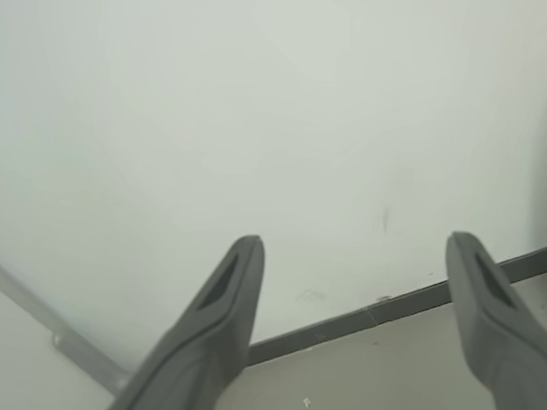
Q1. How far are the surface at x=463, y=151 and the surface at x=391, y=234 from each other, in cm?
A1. My estimate is 15.9 cm.

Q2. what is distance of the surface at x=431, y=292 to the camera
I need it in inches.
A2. It's roughly 27.8 in from the lens.

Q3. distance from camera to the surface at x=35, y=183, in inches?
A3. Approximately 27.5 in.

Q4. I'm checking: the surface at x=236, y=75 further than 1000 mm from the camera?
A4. No.

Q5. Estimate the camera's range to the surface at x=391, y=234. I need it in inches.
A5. About 25.7 in from the camera.

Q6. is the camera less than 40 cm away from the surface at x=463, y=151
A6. No.

